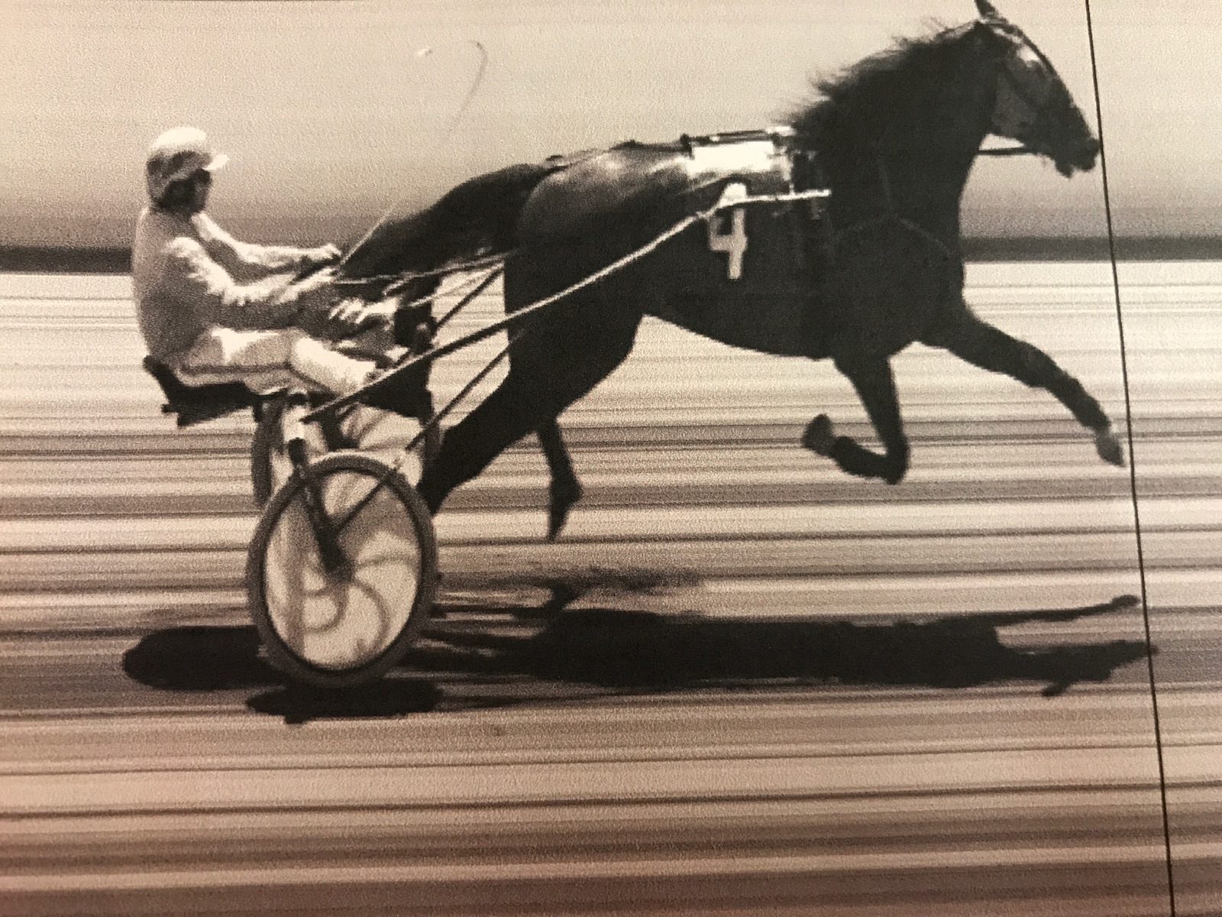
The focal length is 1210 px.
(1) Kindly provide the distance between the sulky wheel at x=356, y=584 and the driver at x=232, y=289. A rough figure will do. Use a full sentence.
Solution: As the crow flies, the sulky wheel at x=356, y=584 to the driver at x=232, y=289 is 1.0 metres.
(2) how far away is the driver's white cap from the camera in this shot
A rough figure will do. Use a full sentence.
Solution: The distance from the camera to the driver's white cap is 3.9 metres.
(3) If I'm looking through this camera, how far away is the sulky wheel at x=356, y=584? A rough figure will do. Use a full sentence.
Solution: From the viewpoint of this photo, the sulky wheel at x=356, y=584 is 3.8 metres away.
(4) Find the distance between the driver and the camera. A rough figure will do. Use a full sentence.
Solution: From where the picture was taken, the driver is about 3.9 metres away.
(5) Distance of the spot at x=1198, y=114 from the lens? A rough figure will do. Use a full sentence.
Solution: Along the camera's viewing axis, the spot at x=1198, y=114 is 4.1 metres out.
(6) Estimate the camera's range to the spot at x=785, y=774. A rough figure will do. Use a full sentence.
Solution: The camera depth at the spot at x=785, y=774 is 3.8 metres.
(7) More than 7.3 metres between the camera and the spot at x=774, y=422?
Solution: No.
